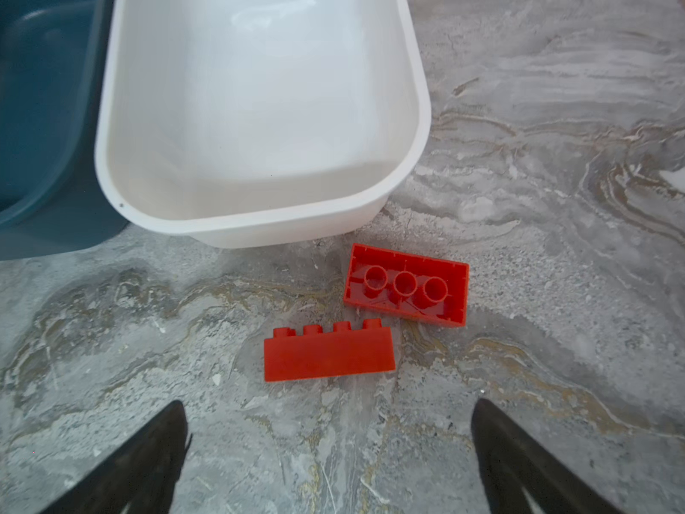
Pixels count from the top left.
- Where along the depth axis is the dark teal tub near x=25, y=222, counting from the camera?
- 142 millimeters
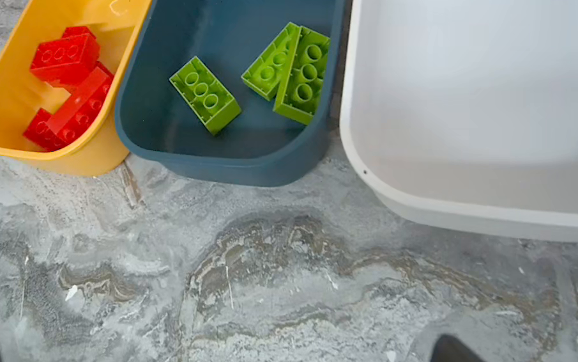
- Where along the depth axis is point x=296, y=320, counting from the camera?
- 301 millimeters
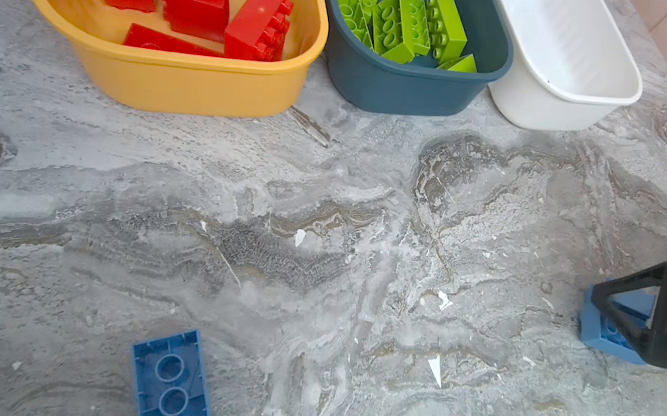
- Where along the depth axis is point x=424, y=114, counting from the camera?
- 343 millimeters
